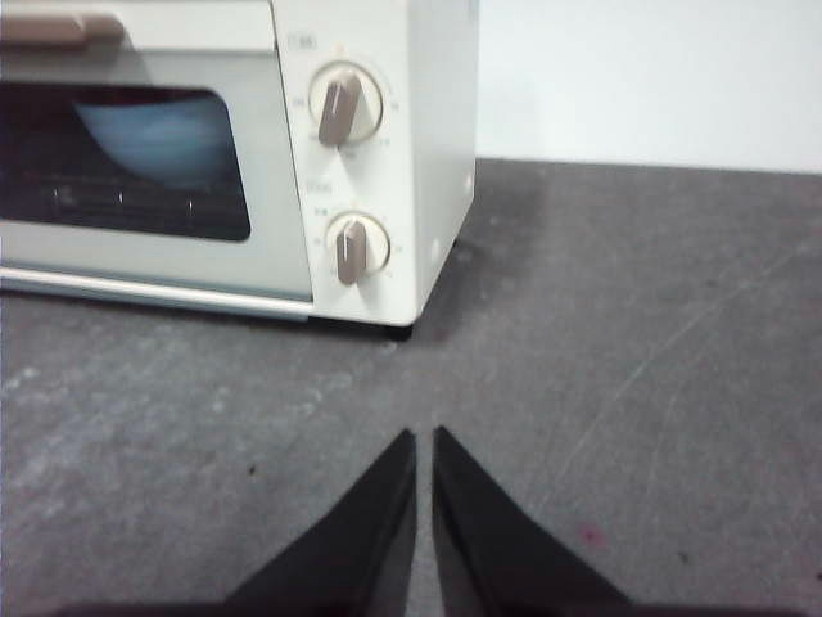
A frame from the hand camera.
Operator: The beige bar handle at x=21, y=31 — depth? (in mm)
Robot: About 266 mm.
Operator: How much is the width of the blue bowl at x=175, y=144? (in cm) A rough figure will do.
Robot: My estimate is 4 cm.
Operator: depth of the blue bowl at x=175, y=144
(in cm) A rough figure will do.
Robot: Estimated at 32 cm.
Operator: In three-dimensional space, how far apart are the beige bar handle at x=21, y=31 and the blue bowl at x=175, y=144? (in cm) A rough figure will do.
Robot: Somewhere around 8 cm.
